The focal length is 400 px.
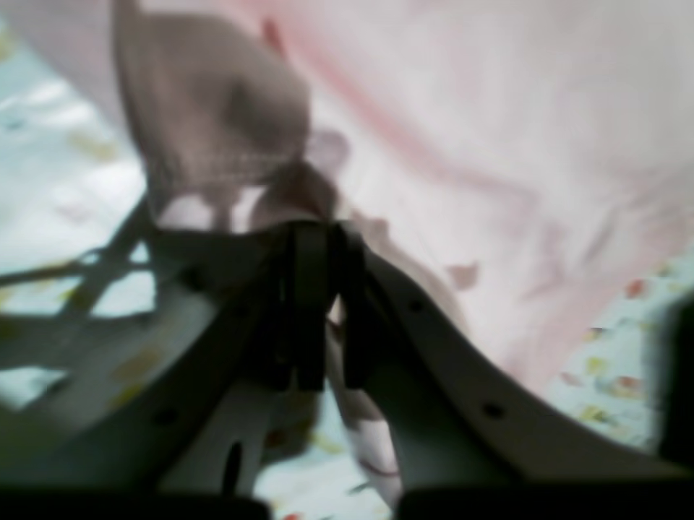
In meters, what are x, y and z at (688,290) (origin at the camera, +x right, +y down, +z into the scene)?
(0.220, 0.020, 0.266)

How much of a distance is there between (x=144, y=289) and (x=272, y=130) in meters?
0.063

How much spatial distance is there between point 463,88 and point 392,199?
5.5cm

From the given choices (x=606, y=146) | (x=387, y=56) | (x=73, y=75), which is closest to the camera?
(x=73, y=75)

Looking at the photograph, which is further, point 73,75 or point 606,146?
point 606,146

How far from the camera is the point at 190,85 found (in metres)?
0.109

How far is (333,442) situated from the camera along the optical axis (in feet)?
0.591

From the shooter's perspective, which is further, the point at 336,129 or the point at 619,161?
the point at 619,161

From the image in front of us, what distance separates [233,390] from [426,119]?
0.122m

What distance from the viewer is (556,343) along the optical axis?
22.7 centimetres

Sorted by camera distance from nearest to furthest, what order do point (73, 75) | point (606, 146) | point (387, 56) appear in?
point (73, 75), point (387, 56), point (606, 146)

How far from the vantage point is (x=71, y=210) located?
0.106m

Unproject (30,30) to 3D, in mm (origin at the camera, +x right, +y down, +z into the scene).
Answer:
(-77, -56, 91)

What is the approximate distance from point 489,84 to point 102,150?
5.69 inches

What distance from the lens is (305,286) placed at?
0.091m

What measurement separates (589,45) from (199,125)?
174 millimetres

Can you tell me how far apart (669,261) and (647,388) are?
9.0 centimetres

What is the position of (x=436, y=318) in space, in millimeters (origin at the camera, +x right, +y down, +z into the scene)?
(18, 12, 81)

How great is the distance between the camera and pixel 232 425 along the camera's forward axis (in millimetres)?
67

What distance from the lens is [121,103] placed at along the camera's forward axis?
0.103m

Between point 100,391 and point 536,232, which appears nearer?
point 100,391

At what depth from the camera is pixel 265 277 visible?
0.093 m

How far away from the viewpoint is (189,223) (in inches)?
4.64
